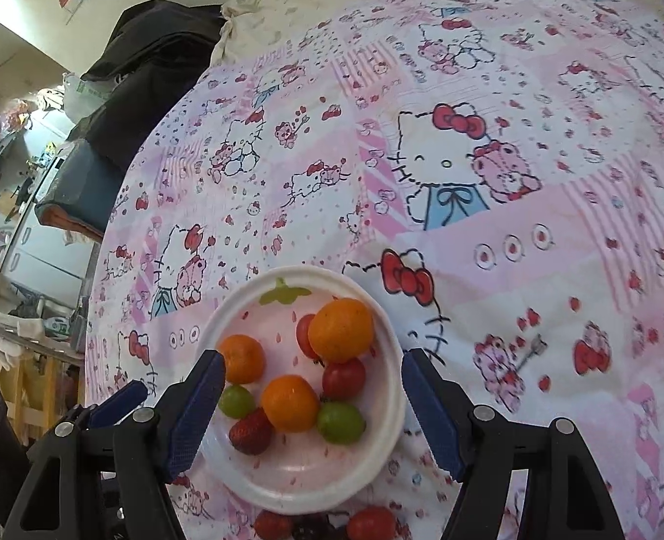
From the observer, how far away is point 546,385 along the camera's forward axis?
142mm

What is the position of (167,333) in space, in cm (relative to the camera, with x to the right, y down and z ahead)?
(-18.9, 7.3, 30.6)

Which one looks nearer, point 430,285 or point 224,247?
point 430,285

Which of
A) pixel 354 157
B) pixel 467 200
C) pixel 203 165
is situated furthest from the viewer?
pixel 203 165

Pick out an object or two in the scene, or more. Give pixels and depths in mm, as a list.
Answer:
- patterned bedsheet (545, 194): 171 mm

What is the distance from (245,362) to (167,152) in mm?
416

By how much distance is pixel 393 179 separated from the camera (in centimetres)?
24.5

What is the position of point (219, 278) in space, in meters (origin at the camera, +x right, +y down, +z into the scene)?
(-0.114, 0.008, 0.292)

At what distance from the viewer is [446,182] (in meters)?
0.22

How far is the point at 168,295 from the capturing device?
0.31 meters

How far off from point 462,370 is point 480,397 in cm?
2.2

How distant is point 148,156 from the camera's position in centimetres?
43.3

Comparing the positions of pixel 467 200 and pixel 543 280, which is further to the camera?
pixel 467 200

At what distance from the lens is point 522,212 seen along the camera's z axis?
0.18 meters

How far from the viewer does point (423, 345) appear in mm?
190

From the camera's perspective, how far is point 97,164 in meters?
0.44

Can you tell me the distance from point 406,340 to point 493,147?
0.17 meters

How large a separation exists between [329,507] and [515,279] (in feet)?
0.63
